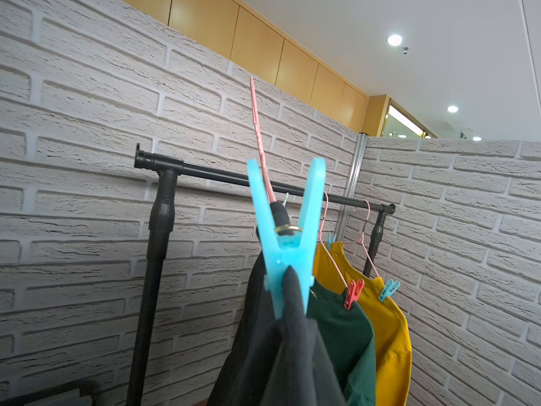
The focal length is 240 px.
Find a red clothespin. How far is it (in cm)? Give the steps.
Position in the image: (355, 288)
Opposite edges: (346, 309), (358, 280)
Span in pixels = √((358 − 346)² + (309 − 280)²) = 31 px
Real span ≈ 5.4 cm
Distance = focal length × real span ÷ span in pixels = 240 × 5.4 ÷ 31 = 41.8 cm
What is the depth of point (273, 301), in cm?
8.7
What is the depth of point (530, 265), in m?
0.595
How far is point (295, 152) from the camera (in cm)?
80.2
